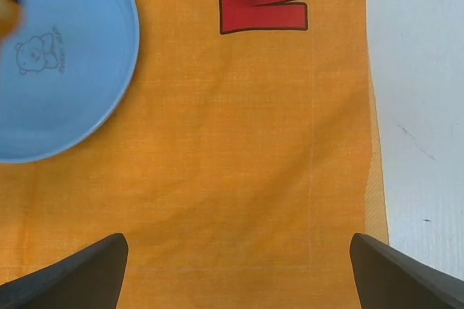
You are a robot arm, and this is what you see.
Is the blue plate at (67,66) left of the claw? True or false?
true
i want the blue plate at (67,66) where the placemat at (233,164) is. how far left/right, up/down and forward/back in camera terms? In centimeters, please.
14.3 centimeters to the right, 8.6 centimeters down, 1.7 centimeters back
